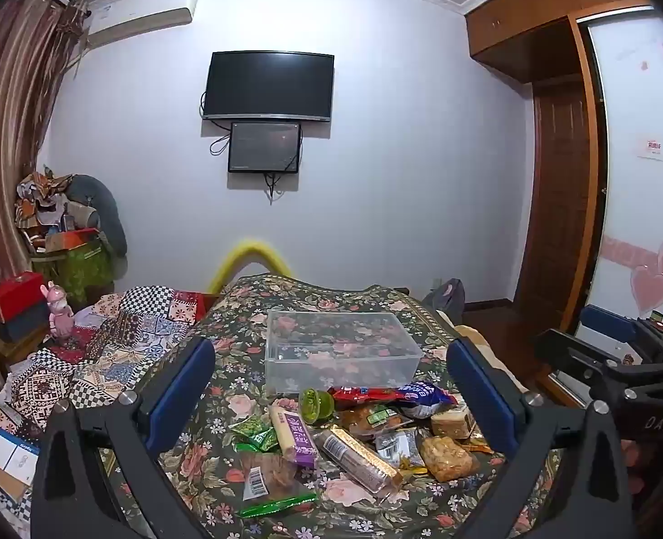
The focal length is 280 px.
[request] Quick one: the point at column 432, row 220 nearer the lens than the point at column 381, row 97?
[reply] Nope
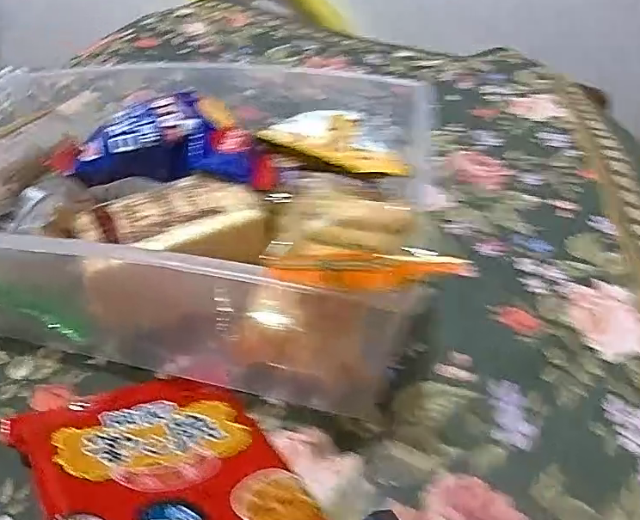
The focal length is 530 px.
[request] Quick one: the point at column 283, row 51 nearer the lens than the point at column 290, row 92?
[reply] Nope
